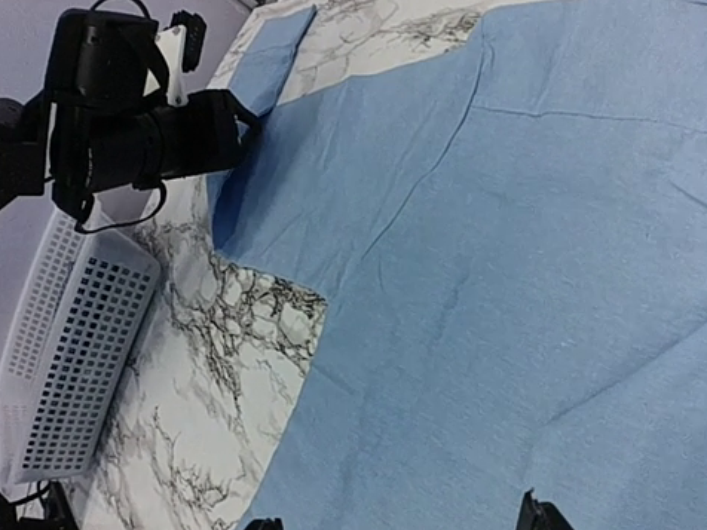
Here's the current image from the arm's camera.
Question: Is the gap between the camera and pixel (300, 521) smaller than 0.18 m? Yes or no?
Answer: No

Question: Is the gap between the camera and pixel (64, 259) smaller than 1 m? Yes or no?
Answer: Yes

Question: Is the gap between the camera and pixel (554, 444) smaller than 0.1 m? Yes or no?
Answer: No

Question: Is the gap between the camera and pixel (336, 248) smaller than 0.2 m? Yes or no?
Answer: No

